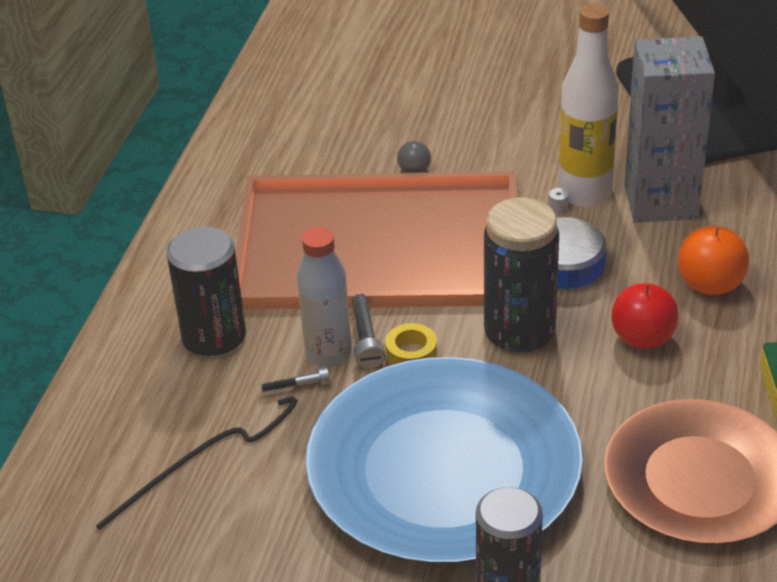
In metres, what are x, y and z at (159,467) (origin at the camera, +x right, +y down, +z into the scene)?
(-0.214, 0.165, 1.483)

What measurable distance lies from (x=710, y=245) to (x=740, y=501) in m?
0.292

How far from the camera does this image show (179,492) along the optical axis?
1.459 meters

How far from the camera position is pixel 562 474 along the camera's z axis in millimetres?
1432

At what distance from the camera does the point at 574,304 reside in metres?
1.629

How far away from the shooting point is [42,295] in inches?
122.88

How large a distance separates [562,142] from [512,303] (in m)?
0.262

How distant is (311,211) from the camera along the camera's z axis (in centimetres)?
175.7

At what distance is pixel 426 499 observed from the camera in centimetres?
143.4

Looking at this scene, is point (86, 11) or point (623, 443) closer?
point (623, 443)

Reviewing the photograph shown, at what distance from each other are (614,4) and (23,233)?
5.312 feet

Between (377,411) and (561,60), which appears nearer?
(377,411)

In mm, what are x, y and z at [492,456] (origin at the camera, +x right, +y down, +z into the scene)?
(96, 154, 1471)

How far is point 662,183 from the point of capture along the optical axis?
5.539ft

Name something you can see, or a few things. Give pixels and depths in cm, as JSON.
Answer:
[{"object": "bolt", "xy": [367, 342], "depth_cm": 155.4}, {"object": "plate", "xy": [438, 454], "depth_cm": 147.6}]

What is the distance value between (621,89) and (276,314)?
553 mm

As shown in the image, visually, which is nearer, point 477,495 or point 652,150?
point 477,495

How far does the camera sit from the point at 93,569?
4.577ft
